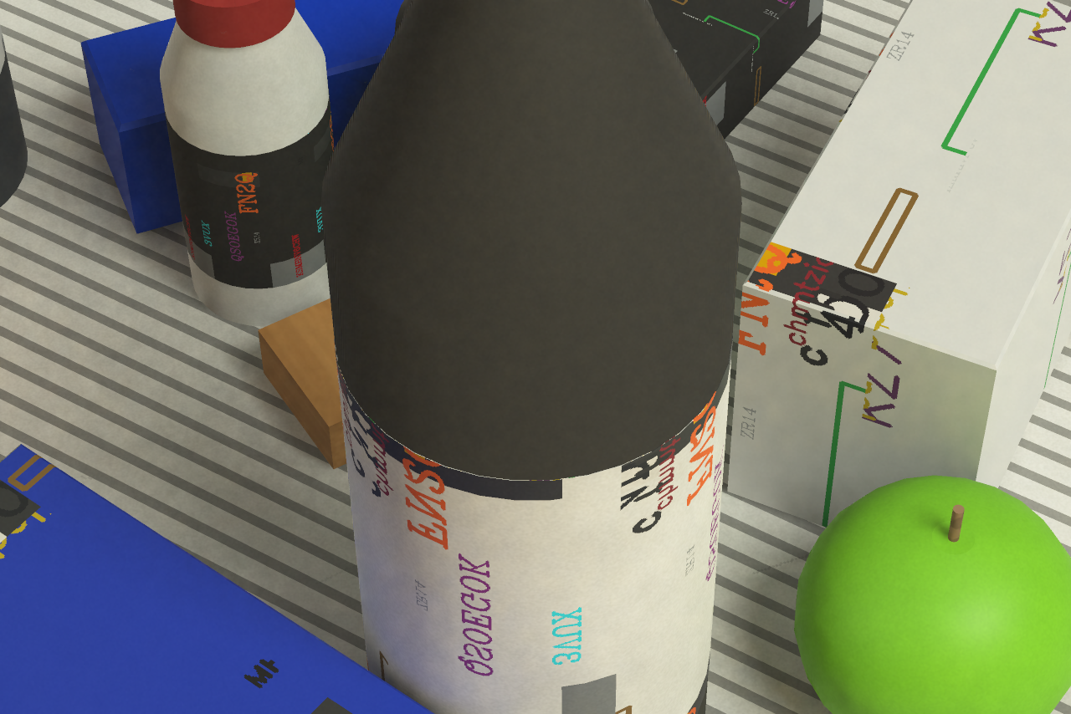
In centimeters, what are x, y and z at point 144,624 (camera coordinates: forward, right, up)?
(53.9, -8.3, -5.7)

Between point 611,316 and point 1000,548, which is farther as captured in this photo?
point 1000,548

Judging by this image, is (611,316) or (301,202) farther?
(301,202)

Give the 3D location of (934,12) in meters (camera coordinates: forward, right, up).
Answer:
(0.654, 0.103, 0.089)

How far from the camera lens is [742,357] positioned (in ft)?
2.000

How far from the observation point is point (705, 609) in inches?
20.88

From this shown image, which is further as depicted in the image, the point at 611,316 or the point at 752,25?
the point at 752,25

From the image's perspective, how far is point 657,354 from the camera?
1.461 ft

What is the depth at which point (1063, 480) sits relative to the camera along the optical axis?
2.138 feet

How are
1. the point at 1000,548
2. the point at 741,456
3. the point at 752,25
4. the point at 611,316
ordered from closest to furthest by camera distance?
the point at 611,316 → the point at 1000,548 → the point at 741,456 → the point at 752,25

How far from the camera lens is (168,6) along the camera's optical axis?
0.779 metres

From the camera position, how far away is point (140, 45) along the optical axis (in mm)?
704

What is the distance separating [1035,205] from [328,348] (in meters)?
0.185

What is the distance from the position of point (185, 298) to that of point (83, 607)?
0.170m

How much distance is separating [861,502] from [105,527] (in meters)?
0.171

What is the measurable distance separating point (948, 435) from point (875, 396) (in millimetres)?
19

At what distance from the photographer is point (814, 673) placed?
0.577m

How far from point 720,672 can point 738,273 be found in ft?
0.437

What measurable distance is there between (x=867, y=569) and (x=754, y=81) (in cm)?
21.4

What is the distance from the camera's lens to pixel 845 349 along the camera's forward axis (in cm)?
59.1

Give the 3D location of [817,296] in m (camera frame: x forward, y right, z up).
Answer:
(0.588, 0.065, 0.014)

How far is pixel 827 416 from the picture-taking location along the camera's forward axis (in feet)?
2.004

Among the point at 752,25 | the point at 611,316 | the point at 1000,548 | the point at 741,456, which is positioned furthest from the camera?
the point at 752,25
